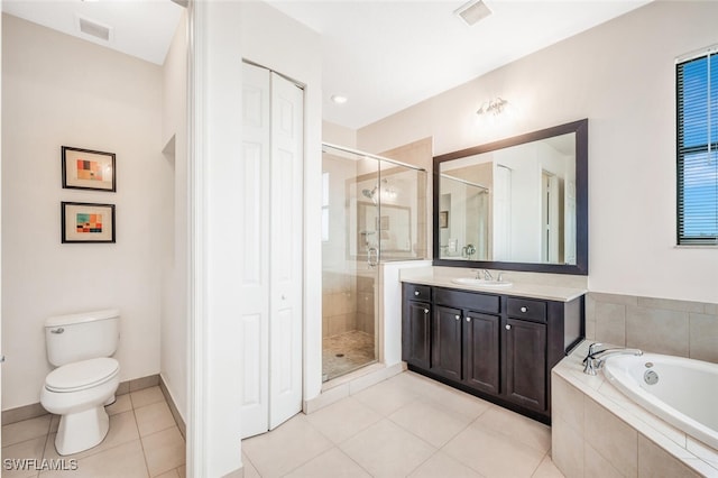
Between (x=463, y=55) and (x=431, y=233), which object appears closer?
(x=463, y=55)

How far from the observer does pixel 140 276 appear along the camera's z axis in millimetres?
2627

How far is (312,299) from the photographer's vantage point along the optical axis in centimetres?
230

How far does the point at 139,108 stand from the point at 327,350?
8.80 ft

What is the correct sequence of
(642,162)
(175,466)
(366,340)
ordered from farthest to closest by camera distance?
(366,340), (642,162), (175,466)

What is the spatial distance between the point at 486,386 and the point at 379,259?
1.40m

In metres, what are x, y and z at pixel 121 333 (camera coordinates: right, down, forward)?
(-1.94, 0.77, 2.53)

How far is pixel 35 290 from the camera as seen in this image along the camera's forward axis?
2.21m

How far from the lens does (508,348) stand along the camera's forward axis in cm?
227

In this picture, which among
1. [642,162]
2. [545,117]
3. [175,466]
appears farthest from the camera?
[545,117]

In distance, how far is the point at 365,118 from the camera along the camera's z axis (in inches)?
156

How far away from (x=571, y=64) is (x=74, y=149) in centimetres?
386

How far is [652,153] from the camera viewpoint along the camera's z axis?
205 centimetres

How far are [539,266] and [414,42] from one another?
209cm

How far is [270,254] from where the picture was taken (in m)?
2.05

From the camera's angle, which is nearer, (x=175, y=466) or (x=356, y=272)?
(x=175, y=466)

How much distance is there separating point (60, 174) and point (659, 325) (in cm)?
432

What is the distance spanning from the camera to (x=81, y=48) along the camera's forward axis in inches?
93.7

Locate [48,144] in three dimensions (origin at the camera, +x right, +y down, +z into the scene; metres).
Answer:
(-2.27, -0.69, 2.27)

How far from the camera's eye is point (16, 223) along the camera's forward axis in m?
2.15

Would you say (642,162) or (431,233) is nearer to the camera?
(642,162)

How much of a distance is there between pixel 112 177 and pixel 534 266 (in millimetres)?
3530

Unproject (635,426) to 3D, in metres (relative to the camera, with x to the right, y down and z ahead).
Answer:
(1.17, 0.80, 1.31)
